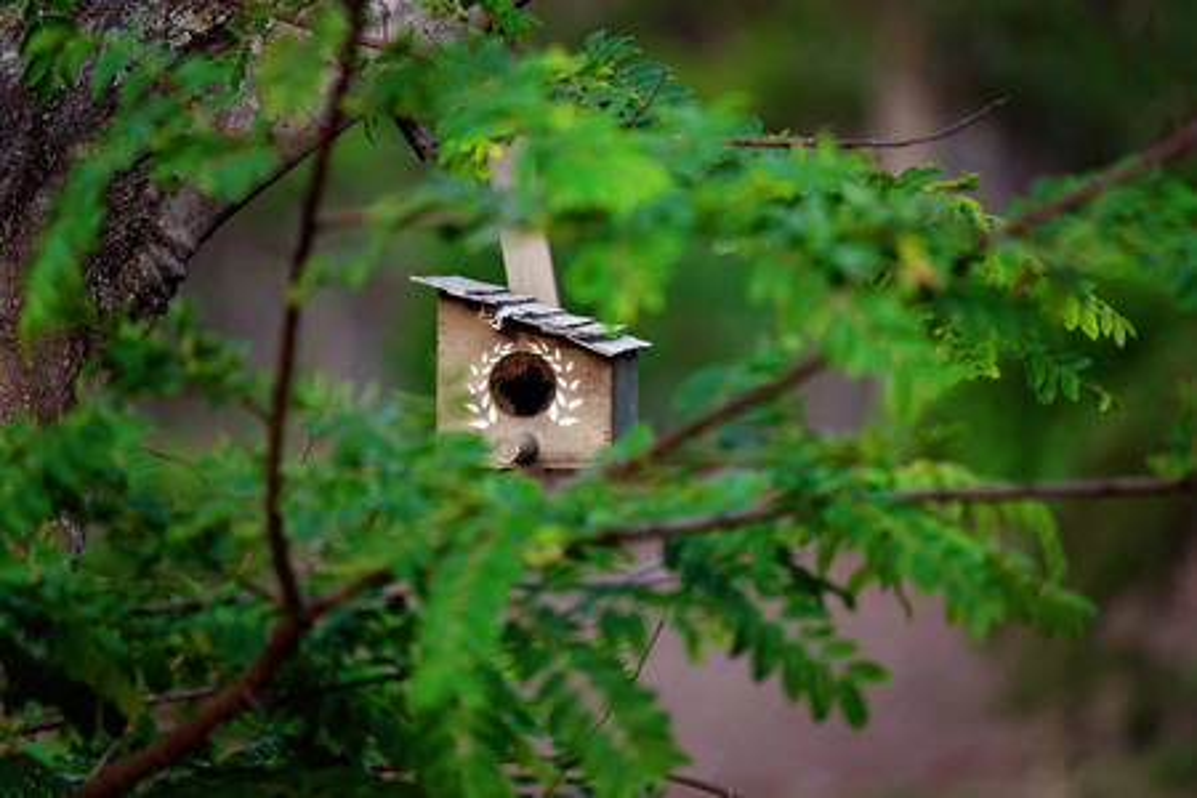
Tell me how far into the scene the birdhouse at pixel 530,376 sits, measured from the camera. About 1.74 meters.
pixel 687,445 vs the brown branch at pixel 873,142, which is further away The brown branch at pixel 873,142 lies farther out.
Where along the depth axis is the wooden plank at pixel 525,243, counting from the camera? Roughly 1.66 meters.
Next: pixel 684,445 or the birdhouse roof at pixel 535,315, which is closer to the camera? That's pixel 684,445.
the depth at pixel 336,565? 1.15 meters, roughly.
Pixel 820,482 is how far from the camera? Its depth is about 1.12 meters.
